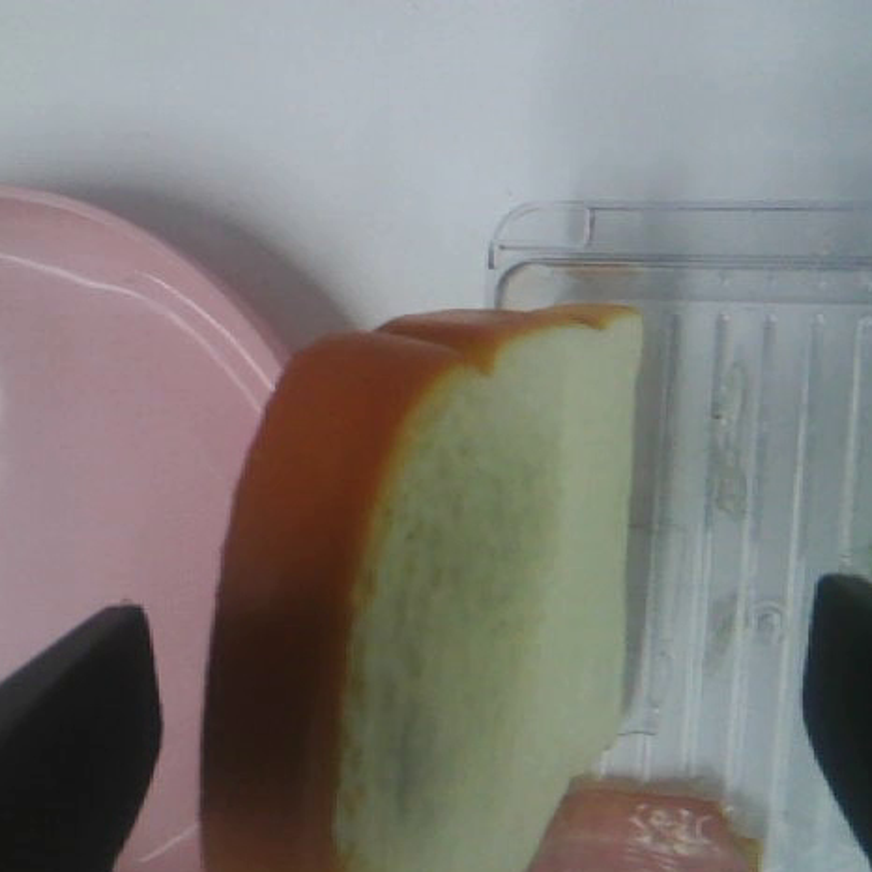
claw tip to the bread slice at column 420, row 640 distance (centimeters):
0.7
